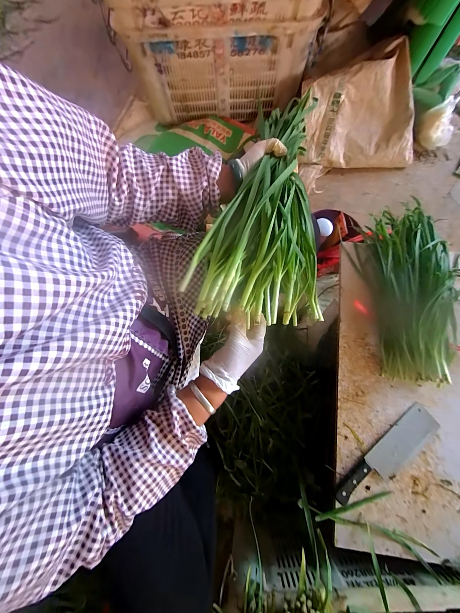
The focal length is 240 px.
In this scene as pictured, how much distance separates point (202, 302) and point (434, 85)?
1.428m

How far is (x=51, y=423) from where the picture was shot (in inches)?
8.13

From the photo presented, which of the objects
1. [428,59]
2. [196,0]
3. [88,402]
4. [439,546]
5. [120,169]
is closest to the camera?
[88,402]

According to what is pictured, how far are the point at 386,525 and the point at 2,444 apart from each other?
654mm

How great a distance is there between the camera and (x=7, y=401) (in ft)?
0.600

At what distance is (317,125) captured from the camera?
93.6 centimetres

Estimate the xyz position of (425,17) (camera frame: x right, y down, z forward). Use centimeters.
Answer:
(63.5, -93.8, 78.2)

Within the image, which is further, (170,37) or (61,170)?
(170,37)

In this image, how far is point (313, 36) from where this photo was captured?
31.74 inches

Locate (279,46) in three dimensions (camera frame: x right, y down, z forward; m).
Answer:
(0.169, -0.879, 0.816)

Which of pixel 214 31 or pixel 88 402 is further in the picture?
pixel 214 31

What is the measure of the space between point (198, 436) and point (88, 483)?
0.137 m

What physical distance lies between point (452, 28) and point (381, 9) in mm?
378

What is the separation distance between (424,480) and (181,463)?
51.3 cm

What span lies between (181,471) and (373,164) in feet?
4.245

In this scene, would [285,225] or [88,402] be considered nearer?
[88,402]

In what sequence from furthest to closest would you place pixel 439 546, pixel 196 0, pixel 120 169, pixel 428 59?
pixel 428 59 > pixel 196 0 > pixel 439 546 > pixel 120 169

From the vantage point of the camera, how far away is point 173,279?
17.40 inches

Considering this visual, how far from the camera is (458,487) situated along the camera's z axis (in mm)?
488

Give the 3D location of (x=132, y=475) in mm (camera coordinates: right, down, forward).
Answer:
(-123, 213, 304)

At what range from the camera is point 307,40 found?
2.663 feet

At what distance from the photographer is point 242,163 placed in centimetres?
40.6

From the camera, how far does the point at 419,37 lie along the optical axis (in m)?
0.842
